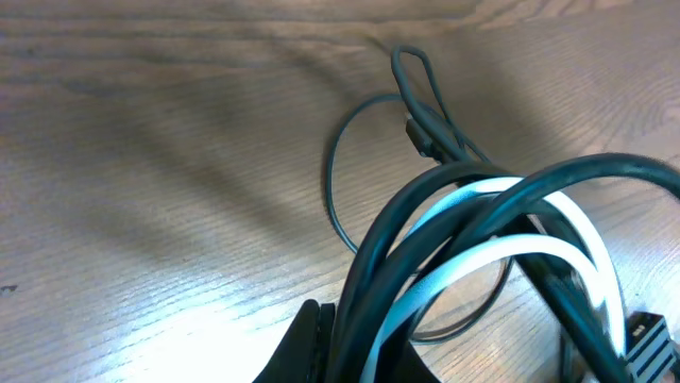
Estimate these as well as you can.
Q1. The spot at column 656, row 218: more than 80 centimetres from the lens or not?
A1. no

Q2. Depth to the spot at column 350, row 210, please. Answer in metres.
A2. 0.271 metres

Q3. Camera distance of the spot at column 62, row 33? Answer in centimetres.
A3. 20.0 centimetres

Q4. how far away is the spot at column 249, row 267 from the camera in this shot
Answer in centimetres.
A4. 23.5 centimetres

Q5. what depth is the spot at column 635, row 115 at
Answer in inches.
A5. 18.3 inches

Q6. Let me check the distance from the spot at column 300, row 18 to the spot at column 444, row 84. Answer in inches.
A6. 5.7 inches

